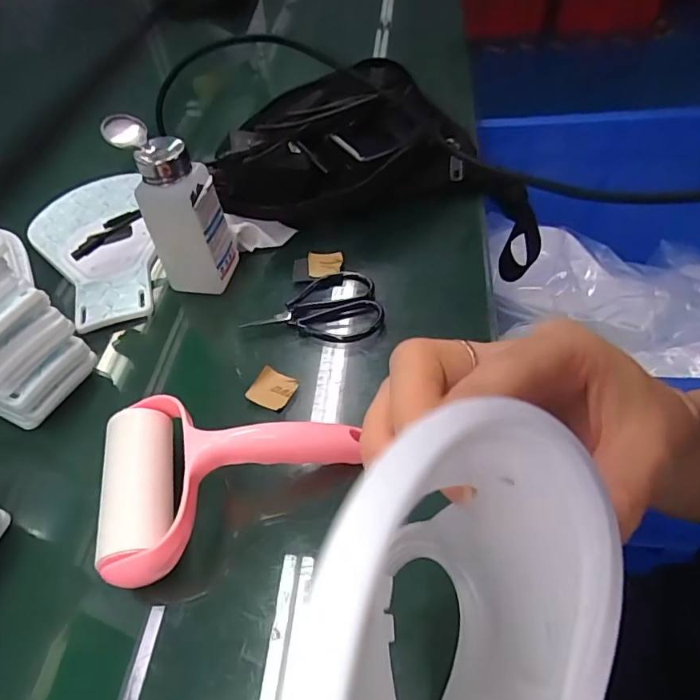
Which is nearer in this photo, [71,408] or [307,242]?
[71,408]

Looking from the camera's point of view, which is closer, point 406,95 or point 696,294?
point 406,95

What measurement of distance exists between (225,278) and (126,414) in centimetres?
17.6

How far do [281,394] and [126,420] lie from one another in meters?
0.113

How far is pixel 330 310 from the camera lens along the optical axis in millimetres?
436

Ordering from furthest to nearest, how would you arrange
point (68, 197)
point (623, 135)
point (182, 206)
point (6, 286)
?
point (623, 135) → point (68, 197) → point (182, 206) → point (6, 286)

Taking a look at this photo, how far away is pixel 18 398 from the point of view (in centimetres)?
35.2

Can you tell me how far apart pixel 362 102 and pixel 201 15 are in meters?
0.727

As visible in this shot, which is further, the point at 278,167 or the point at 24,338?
the point at 278,167

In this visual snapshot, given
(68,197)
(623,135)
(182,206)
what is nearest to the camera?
(182,206)

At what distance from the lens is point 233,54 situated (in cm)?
118.7

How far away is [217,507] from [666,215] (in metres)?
0.822

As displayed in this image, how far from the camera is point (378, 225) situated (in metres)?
0.531

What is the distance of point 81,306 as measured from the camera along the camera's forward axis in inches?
18.28

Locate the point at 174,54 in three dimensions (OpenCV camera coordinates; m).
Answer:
(-0.405, -0.676, 1.174)

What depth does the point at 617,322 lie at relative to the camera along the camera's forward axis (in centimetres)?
63.8

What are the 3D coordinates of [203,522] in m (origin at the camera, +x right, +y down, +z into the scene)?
(-0.098, 0.115, 0.324)

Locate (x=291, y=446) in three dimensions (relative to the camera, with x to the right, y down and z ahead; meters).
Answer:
(-0.037, 0.061, 0.311)

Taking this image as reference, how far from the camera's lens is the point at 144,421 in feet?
1.092

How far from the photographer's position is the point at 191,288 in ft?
1.522

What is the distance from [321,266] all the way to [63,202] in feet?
1.116

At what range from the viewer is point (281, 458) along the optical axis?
1.018ft

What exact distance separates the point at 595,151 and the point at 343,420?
65.6 centimetres
